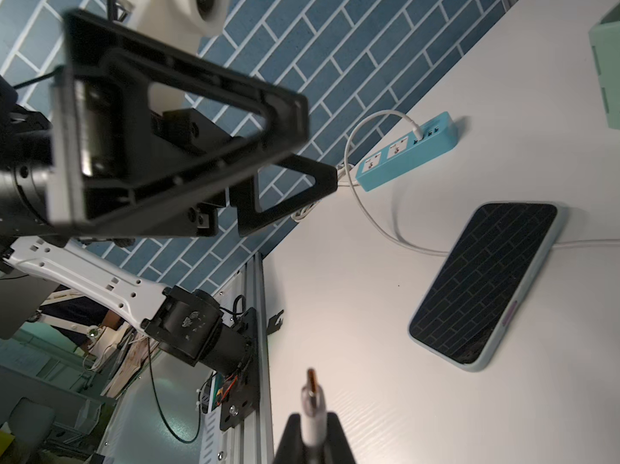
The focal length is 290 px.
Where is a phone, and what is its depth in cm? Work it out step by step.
Pixel: (461, 320)
Edge pixels: (441, 356), (525, 202)
Apparent size = √((525 − 441)² + (356 − 202)²) = 175 px
Real size ≈ 14.8 cm
Depth = focal length × real size ÷ apparent size = 290 × 14.8 ÷ 175 = 24.5 cm
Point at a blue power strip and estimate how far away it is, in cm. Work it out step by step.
Pixel: (409, 152)
Edge pixels: (398, 140), (414, 167)
Apparent size = √((414 − 398)² + (167 − 140)²) = 31 px
Real size ≈ 4.6 cm
Depth = focal length × real size ÷ apparent size = 290 × 4.6 ÷ 31 = 43.0 cm
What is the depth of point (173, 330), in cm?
37.5
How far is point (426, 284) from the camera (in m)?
0.303
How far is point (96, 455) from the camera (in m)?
0.620
